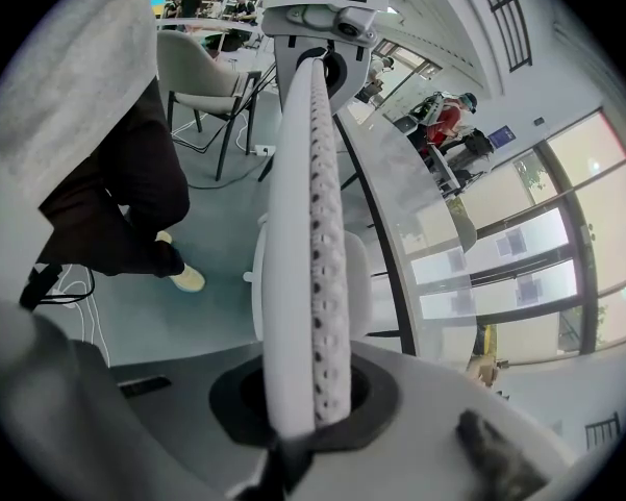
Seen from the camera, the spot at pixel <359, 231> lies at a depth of 142.3cm.
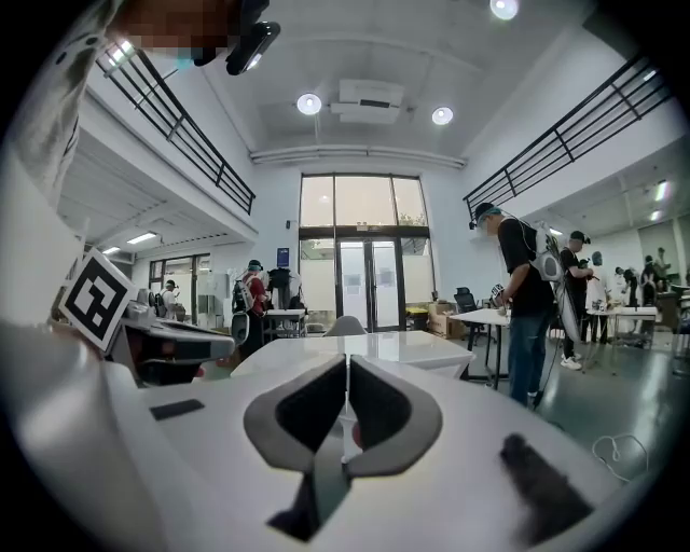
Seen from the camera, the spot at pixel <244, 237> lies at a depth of 331.1cm.
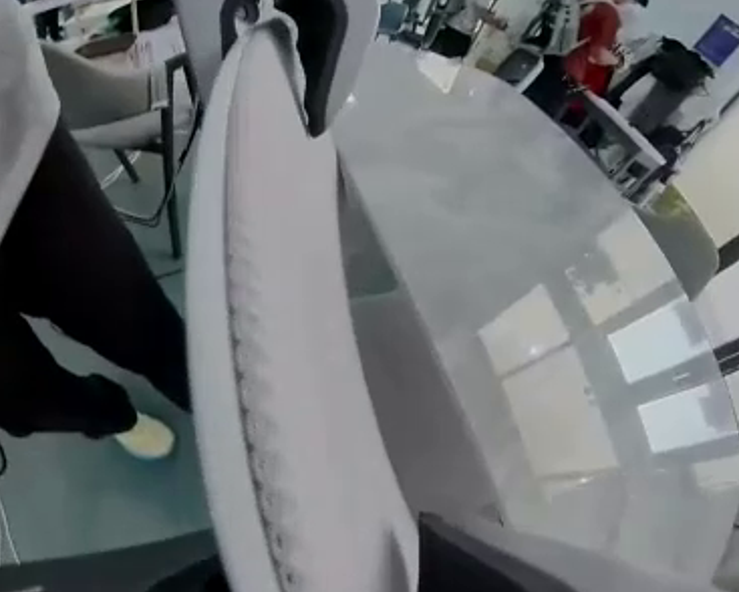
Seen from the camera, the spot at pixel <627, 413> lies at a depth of 25.7cm.
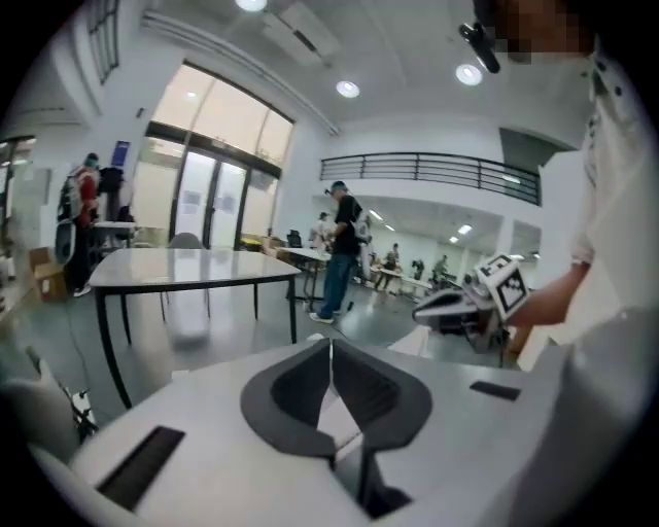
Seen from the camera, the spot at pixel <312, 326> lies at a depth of 171.9cm.
